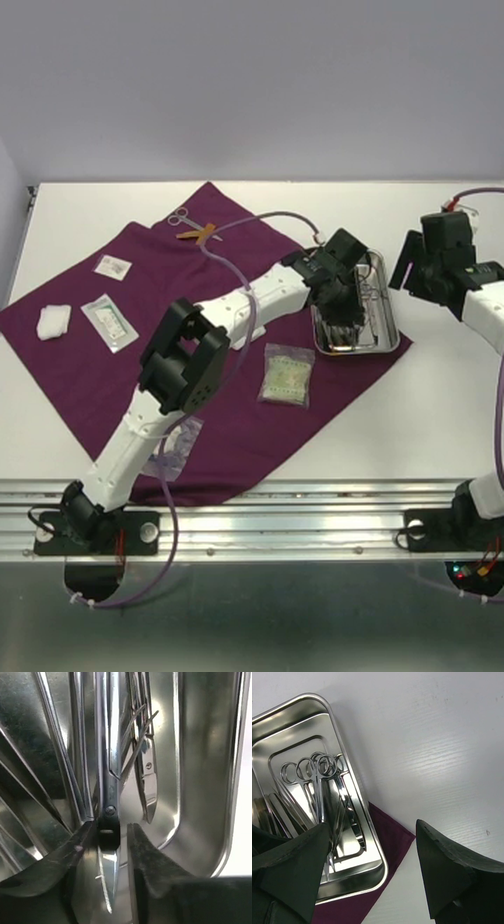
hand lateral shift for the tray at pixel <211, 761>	Right by 5.5 centimetres
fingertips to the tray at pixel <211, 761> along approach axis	3.6 centimetres
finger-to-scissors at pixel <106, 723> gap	5.1 centimetres
